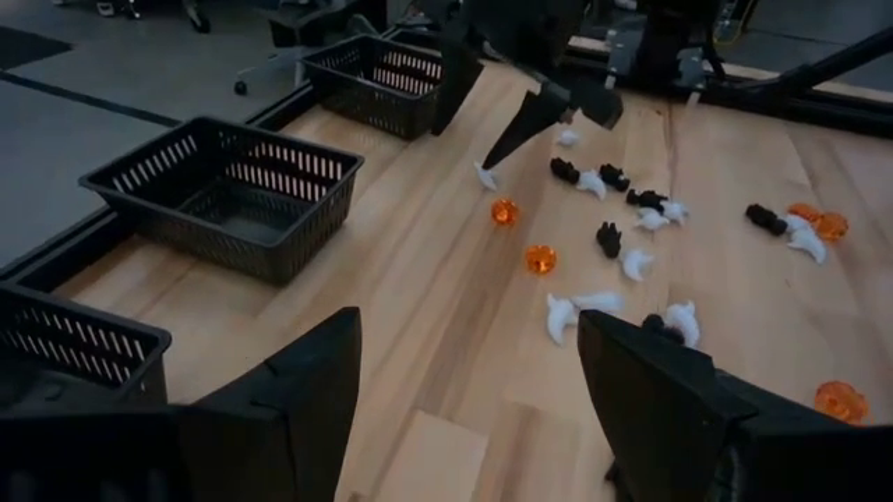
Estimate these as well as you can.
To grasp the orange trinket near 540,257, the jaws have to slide right.
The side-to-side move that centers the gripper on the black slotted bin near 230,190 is 19.7 cm left.
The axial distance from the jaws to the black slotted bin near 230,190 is 28.0 cm.
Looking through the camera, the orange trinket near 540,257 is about 33.4 cm away.
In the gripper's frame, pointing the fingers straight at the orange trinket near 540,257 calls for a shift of 5.6 cm right and 6.0 cm down.
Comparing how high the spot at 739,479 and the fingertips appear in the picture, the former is lower.
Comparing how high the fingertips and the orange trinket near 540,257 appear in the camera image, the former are lower.
